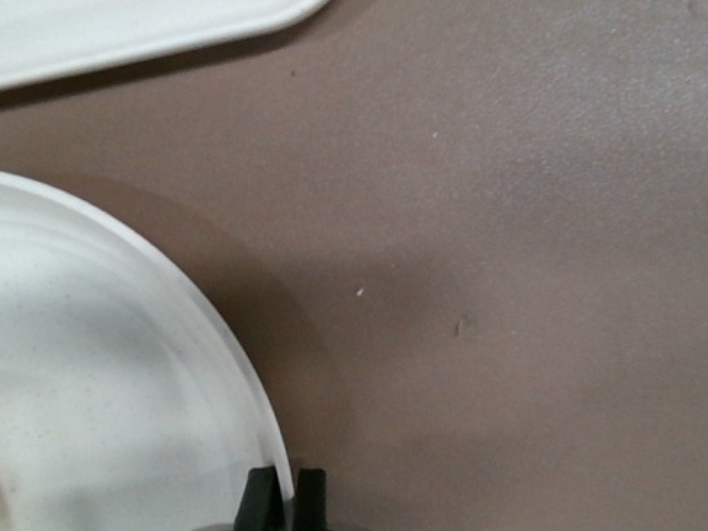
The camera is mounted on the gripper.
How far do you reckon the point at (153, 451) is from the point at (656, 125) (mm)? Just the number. 170
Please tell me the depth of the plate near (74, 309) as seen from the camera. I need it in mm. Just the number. 163
